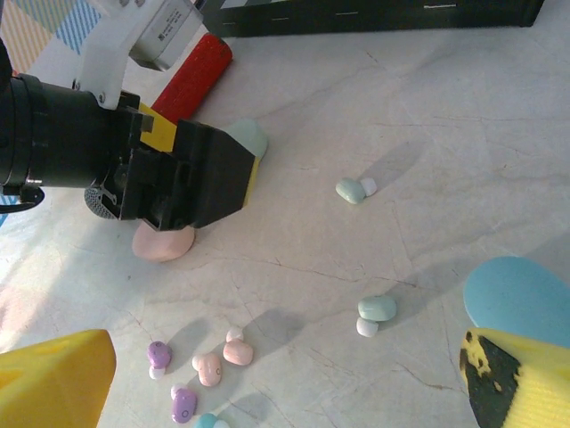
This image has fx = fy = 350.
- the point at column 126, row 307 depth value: 32.9 cm
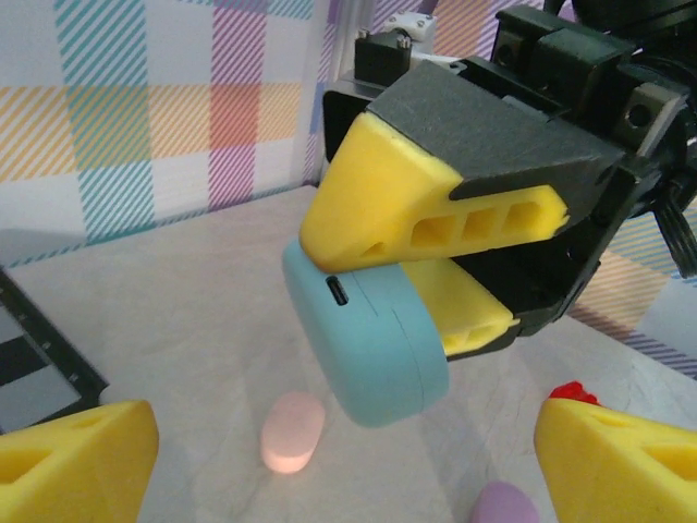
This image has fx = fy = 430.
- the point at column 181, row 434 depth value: 31.1 cm
